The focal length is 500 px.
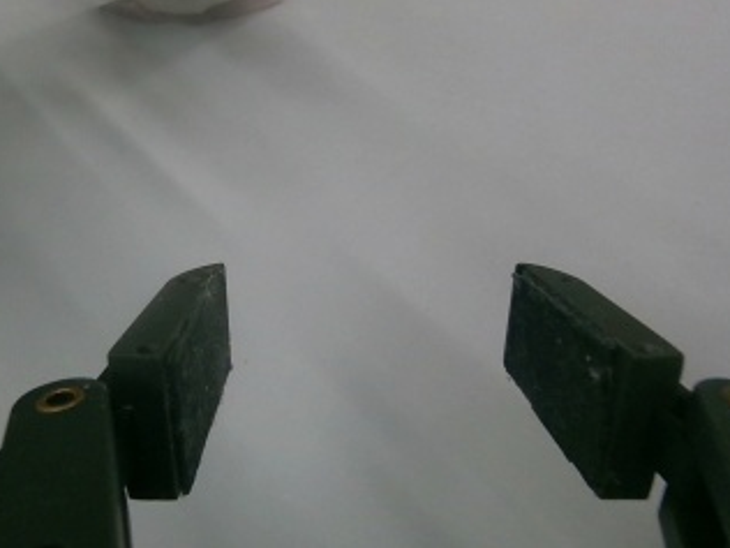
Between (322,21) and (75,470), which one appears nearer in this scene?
(75,470)

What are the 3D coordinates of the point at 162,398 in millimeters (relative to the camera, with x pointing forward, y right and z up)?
(66, -27, -17)

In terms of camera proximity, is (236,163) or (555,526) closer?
(555,526)

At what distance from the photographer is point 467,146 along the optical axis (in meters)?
0.217

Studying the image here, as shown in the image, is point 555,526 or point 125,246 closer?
point 555,526

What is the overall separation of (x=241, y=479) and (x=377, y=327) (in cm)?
6.7

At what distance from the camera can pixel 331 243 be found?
0.198 m

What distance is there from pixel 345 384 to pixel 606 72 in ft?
0.601

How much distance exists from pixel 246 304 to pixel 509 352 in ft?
0.364

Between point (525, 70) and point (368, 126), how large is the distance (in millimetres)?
78

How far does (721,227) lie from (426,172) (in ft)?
0.355

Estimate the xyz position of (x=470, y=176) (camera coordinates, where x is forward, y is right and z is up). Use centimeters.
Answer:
(20.9, 4.2, 4.0)

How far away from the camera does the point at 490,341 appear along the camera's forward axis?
173 millimetres

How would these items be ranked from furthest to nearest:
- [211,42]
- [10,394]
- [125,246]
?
[211,42], [125,246], [10,394]

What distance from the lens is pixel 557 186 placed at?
203mm

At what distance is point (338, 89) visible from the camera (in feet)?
0.794

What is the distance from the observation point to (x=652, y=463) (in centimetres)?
7.4

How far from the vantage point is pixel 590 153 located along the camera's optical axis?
0.210m

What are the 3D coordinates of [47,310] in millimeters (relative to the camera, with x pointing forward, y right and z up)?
(192, -128, -15)

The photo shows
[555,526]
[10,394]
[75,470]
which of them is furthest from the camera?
[10,394]

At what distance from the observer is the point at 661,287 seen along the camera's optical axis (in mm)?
178

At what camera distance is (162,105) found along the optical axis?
0.248 m

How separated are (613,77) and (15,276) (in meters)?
0.275
